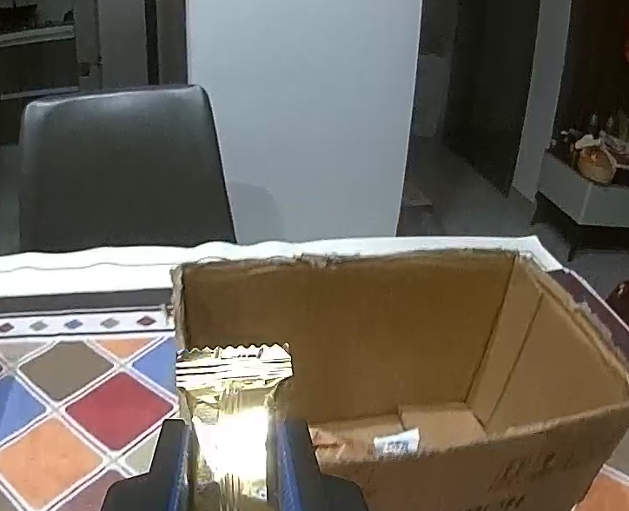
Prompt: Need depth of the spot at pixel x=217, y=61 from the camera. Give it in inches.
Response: About 48.8 in.

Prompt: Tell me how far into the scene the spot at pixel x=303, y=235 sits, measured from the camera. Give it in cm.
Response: About 154.6 cm.

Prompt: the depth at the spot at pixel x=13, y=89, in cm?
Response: About 286.4 cm.

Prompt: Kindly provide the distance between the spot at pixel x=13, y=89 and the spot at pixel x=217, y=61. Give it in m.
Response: About 2.372 m.

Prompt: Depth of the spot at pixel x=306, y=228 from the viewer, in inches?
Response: About 60.5 in.

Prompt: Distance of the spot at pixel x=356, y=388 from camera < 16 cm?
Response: No.

